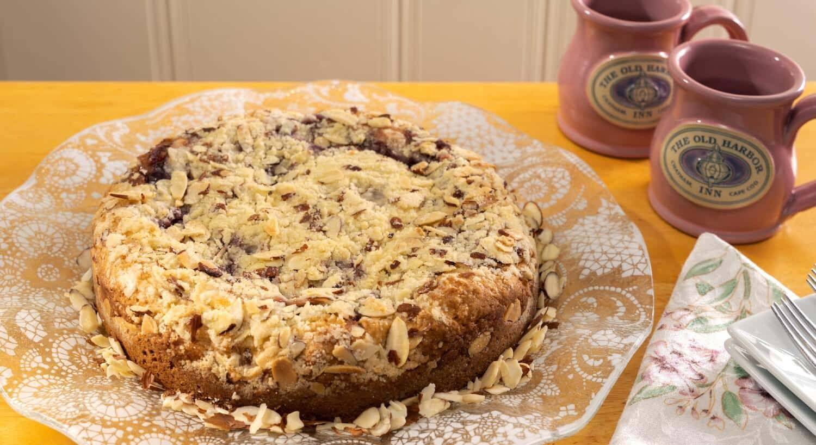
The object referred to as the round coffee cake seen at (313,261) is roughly 236 mm long.
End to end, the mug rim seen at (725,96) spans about 82 mm.
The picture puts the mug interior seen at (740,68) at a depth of 786 mm.
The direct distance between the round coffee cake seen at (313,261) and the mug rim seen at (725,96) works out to 262 mm.
